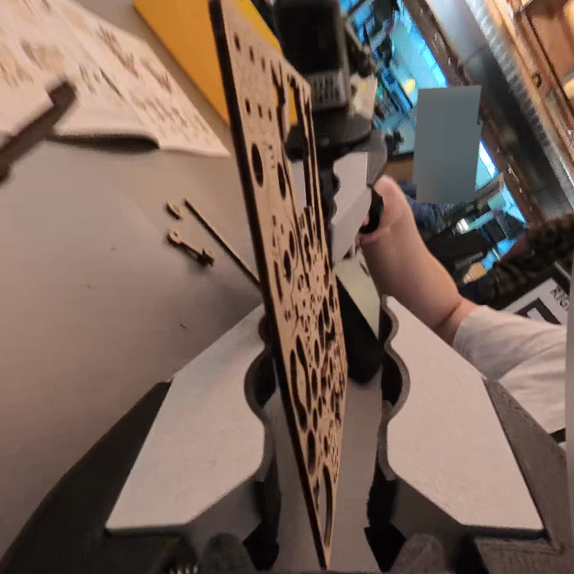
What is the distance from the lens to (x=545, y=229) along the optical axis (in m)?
1.515

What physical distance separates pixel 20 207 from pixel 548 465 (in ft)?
0.764

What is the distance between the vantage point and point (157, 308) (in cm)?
23.2

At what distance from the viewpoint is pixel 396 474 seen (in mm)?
65

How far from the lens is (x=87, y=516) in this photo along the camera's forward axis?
6.5 cm

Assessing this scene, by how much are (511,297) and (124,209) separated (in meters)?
0.799

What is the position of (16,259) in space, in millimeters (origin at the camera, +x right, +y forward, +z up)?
(-114, 184, 9)

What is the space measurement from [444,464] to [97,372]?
157mm

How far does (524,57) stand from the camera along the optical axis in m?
4.893

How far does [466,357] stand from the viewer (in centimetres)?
42.1

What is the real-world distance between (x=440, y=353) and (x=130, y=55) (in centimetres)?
44.9

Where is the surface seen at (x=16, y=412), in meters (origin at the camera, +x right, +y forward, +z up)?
(-0.093, 0.143, -0.046)

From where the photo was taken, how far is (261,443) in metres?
0.075

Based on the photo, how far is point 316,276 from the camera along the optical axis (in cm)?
19.4

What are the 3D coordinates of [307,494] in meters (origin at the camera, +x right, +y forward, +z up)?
(0.008, 0.129, -0.075)

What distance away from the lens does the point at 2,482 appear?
4.96 inches
